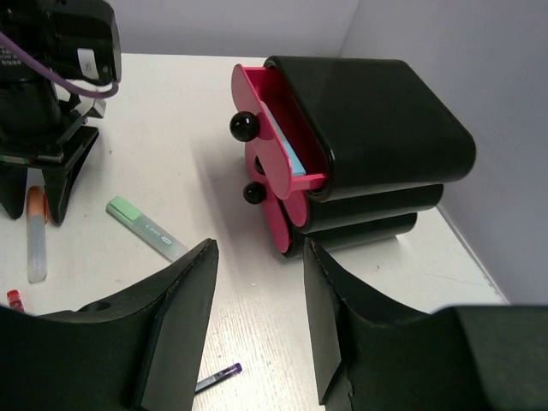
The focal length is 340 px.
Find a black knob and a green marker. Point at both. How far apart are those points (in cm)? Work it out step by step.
Black knob: pixel (244, 123), depth ≈ 33.3 cm
Green marker: pixel (121, 209), depth ≈ 40.7 cm
Difference across the image ≈ 17.9 cm
Depth difference = 40.7 - 33.3 = 7.4 cm
Total distance = sqrt(difference across the image^2 + depth difference^2) = sqrt(17.9^2 + 7.4^2) = 19.4 cm
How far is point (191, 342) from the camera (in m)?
0.102
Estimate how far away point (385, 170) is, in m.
0.329
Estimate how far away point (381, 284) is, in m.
0.451
